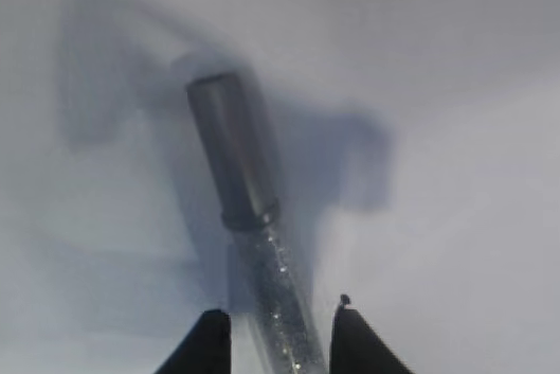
Along the line the hand is pointing, how far ahead of the fingertips does the colored glue at (272,291) lie?
11 millimeters
Give me the in-plane correction for aiming the gripper at the colored glue at (272,291).
2 millimeters left, 8 millimeters up
